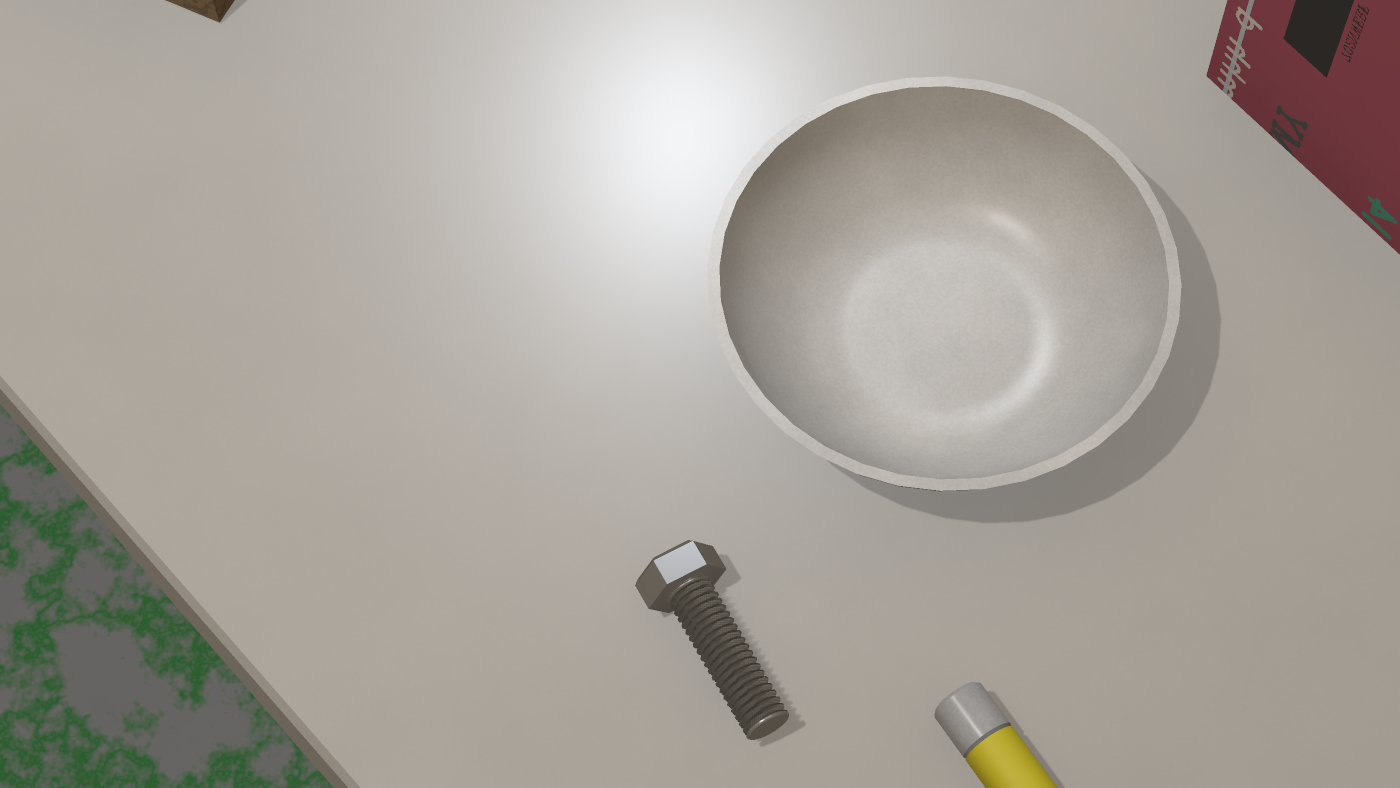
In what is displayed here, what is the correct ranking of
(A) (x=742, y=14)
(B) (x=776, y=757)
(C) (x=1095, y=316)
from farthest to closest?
(A) (x=742, y=14) > (C) (x=1095, y=316) > (B) (x=776, y=757)

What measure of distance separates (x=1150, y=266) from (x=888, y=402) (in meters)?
0.07

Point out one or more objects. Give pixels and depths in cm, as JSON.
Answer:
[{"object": "bolt", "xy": [713, 632], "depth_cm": 63.6}]

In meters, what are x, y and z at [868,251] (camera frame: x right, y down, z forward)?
(0.044, -0.037, 0.695)

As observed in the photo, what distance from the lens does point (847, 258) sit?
69.4cm

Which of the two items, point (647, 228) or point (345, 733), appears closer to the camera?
point (345, 733)

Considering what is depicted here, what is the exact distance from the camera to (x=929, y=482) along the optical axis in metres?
0.64

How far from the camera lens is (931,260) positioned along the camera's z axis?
2.274 ft

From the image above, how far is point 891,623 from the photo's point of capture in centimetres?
65.3

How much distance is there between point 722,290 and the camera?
2.168 ft

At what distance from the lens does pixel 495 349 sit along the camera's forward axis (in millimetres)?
688

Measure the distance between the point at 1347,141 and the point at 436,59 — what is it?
0.24 meters

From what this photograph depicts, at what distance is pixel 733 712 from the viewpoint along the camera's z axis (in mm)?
633

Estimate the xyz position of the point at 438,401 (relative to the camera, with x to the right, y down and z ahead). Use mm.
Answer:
(-67, 2, 682)

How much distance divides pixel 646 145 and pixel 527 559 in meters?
0.12

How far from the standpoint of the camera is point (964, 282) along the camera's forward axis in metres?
0.69

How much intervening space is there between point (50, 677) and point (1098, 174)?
0.92m
